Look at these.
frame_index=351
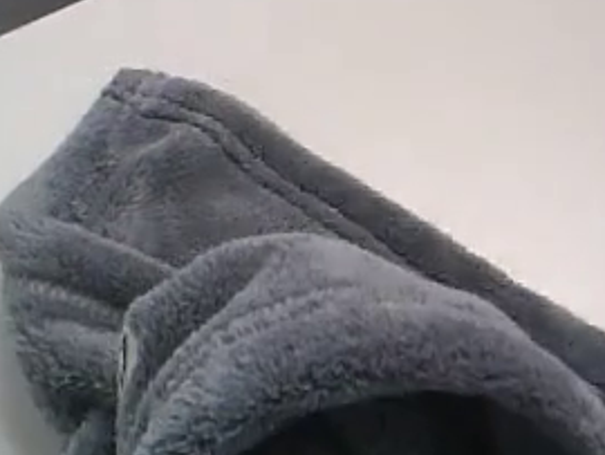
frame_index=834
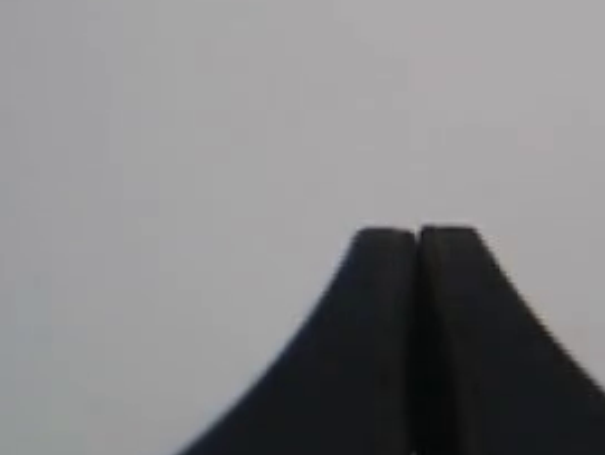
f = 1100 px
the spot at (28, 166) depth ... 606 millimeters
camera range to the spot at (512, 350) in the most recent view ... 93 millimeters
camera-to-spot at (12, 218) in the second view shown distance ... 584 millimeters
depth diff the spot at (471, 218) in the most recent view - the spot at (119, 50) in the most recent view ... -105 millimeters
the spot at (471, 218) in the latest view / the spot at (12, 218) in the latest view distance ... 233 millimeters
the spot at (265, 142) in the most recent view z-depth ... 604 millimeters
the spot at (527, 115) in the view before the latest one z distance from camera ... 375 millimeters
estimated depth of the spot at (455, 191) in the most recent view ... 570 millimeters
